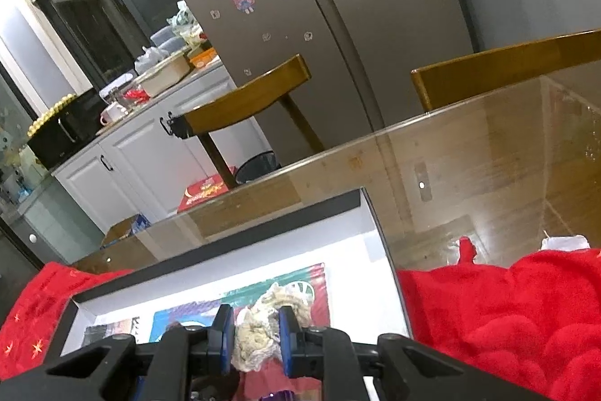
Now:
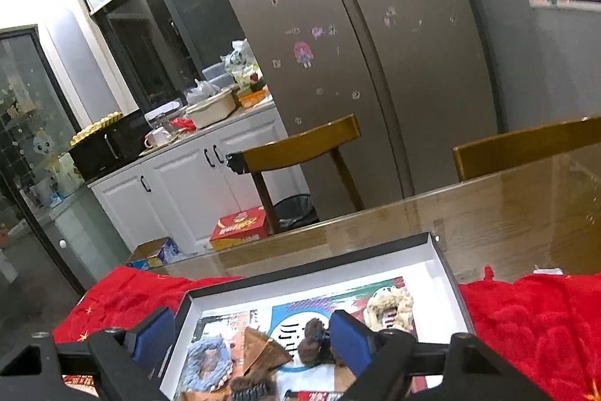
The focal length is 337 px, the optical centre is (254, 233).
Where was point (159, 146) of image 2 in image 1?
[114, 122]
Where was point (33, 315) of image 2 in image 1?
hidden
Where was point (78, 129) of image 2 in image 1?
[35, 119]
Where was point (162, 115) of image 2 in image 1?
[115, 90]
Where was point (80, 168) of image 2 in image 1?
[41, 158]
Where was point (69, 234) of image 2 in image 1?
[41, 227]
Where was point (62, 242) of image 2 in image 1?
[32, 237]
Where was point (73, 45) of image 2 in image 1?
[20, 35]
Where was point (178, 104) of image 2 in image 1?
[131, 76]
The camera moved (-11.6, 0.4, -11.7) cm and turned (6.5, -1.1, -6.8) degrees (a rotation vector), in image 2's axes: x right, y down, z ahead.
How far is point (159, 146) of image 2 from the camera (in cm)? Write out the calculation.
Same point in image 1: (114, 122)
Lens distortion: too large to triangulate
Depth: about 187.2 cm
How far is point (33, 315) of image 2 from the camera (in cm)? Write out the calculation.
Same point in image 1: hidden, so can't triangulate
Depth: about 155.9 cm
